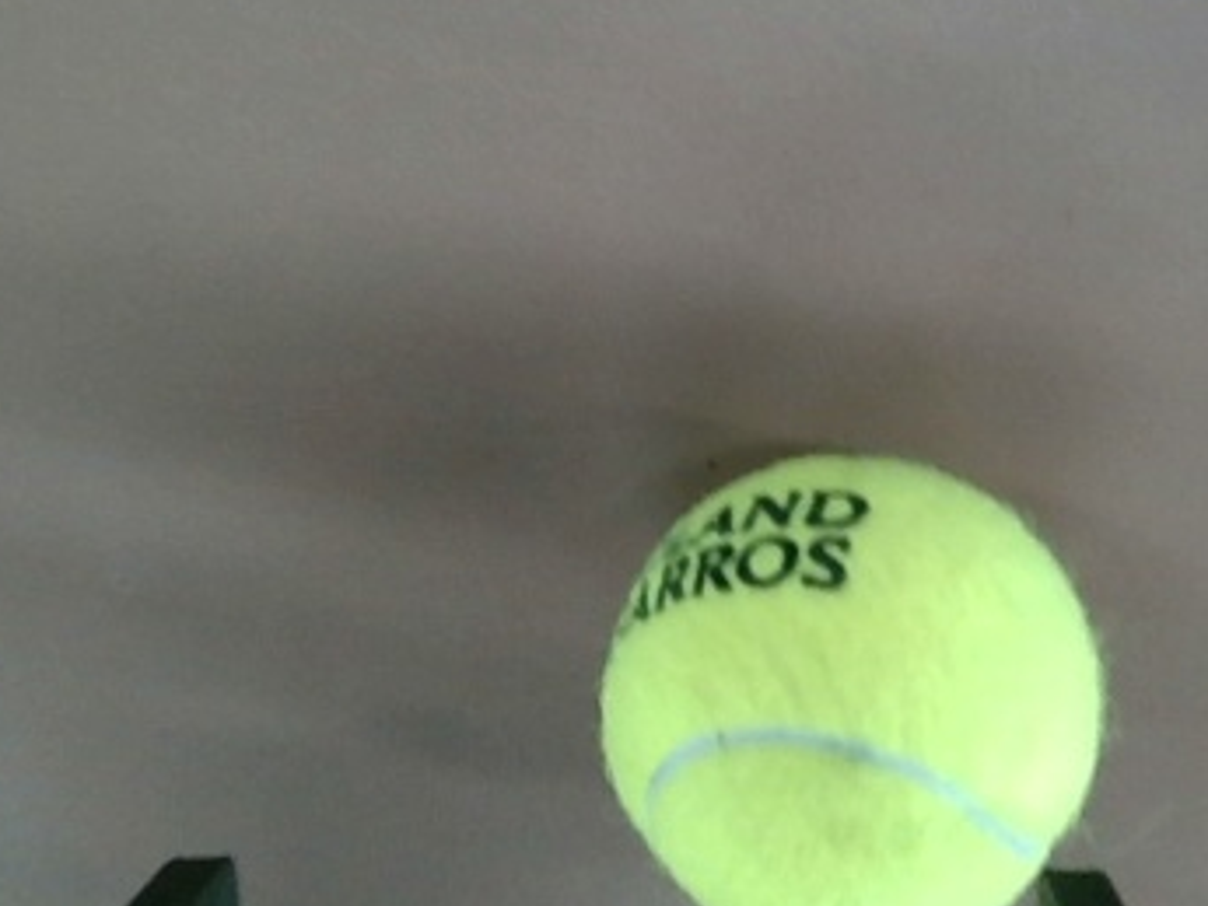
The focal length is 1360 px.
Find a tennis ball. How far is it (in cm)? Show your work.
Pixel: (852, 697)
Opposite edges: (629, 598), (1073, 820)
Size in the image = sqrt((1073 - 629)^2 + (820 - 598)^2) = 496 px
True size ≈ 6.3 cm
Distance from the camera = focal length * true size / size in the image = 1360 * 6.3 / 496 = 17.3 cm
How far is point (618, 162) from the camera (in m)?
0.200
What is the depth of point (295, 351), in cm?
21.2
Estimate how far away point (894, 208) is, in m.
0.200
